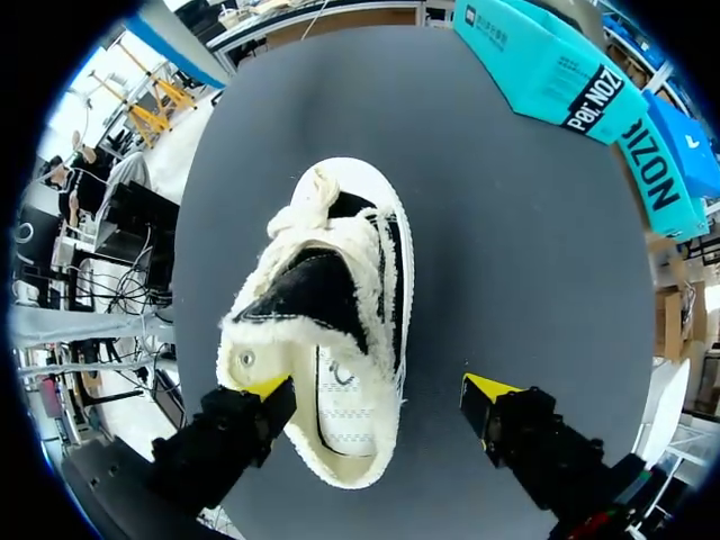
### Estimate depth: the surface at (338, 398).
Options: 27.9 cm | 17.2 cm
17.2 cm

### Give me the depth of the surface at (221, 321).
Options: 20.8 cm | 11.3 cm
20.8 cm

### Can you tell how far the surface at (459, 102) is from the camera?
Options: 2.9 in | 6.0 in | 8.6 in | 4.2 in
8.6 in

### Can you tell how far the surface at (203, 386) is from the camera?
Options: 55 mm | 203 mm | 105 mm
203 mm

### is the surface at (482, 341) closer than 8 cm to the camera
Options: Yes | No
No

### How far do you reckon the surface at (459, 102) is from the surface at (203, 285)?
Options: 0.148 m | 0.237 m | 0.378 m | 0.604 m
0.378 m

